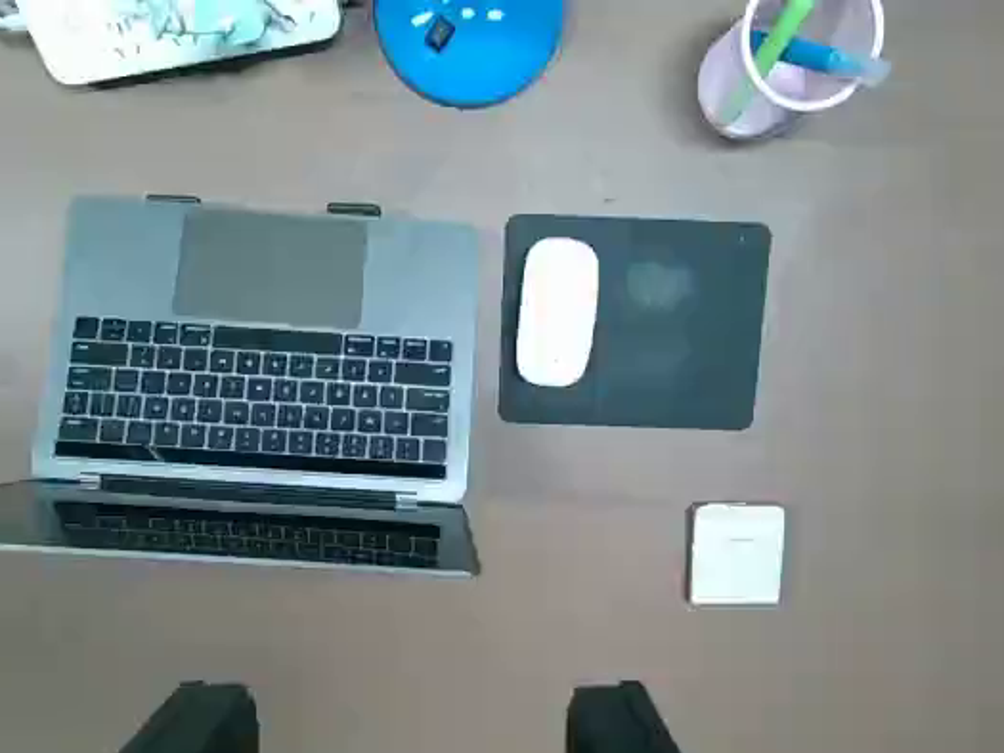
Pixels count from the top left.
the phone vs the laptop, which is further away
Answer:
the phone
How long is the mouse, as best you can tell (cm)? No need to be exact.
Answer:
11 cm
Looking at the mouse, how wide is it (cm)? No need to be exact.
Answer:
6 cm
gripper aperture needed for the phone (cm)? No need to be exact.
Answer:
8 cm
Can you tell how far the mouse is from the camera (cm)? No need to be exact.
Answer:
56 cm
